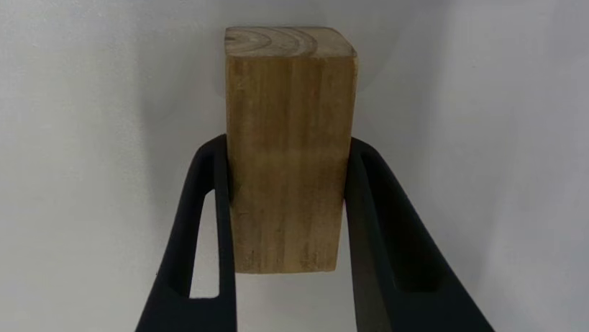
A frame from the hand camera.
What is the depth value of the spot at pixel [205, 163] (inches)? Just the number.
4.2
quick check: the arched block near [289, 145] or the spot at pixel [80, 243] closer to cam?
arched block near [289, 145]
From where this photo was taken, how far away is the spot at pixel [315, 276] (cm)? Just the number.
16.0
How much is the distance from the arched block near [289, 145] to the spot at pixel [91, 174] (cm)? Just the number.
6.5
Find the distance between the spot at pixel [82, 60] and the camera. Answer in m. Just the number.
0.117
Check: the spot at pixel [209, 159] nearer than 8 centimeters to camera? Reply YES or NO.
NO.
